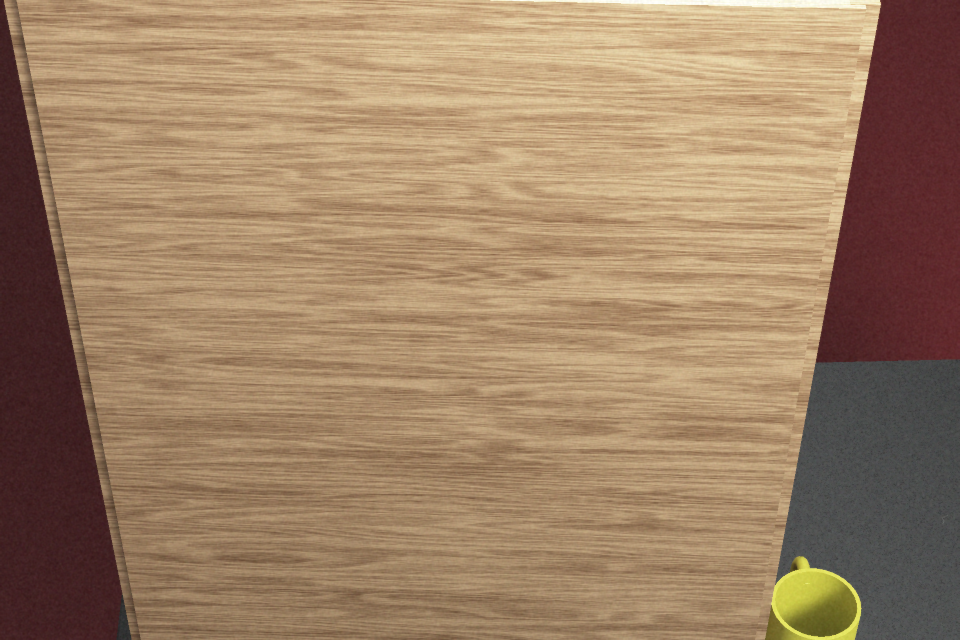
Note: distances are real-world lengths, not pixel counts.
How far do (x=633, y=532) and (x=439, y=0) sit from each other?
47.8cm

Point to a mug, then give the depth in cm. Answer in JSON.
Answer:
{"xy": [813, 606], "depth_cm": 153.8}

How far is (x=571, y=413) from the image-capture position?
4.277 feet

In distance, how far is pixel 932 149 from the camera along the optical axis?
9.891 feet

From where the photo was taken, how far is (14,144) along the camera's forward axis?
3.010 meters

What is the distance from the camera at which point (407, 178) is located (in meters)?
1.163

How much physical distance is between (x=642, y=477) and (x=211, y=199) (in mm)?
374

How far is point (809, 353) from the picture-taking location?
126.2cm

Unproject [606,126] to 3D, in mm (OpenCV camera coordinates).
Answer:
(75, -114, 1131)

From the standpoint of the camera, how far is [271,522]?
1.394 meters

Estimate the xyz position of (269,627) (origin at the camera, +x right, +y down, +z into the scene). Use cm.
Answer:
(-16.3, 23.7, 148.2)

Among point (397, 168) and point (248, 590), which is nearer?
point (397, 168)

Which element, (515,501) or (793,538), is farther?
(793,538)

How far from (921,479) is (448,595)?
19.52 inches

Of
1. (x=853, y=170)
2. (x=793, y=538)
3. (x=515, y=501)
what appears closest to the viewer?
(x=515, y=501)

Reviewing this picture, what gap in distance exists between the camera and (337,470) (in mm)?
1352

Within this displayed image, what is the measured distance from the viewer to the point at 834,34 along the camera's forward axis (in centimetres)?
108.0

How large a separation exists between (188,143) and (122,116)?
0.042 m
